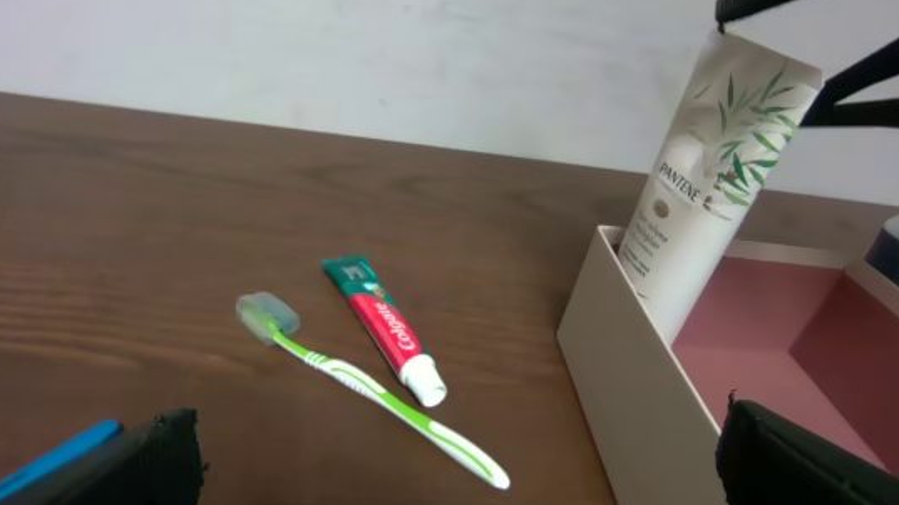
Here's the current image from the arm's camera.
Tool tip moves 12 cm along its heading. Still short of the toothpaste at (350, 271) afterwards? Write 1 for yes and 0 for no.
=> 1
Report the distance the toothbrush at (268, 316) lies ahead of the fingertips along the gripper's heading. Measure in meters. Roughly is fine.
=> Around 0.20 m.
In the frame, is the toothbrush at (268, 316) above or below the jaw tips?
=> Above.
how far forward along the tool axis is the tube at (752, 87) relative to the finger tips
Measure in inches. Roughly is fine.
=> Around 7 in.
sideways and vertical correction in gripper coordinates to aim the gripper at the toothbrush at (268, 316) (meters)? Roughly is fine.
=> Left: 0.11 m, down: 0.11 m.
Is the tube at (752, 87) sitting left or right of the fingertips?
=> Right.
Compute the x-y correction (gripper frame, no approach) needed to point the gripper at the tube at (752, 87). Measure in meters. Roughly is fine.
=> Right: 0.13 m, up: 0.03 m.
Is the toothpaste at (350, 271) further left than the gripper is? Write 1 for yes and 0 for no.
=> 1
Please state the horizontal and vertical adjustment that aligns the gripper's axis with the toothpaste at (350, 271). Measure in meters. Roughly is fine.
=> Left: 0.07 m, down: 0.11 m.
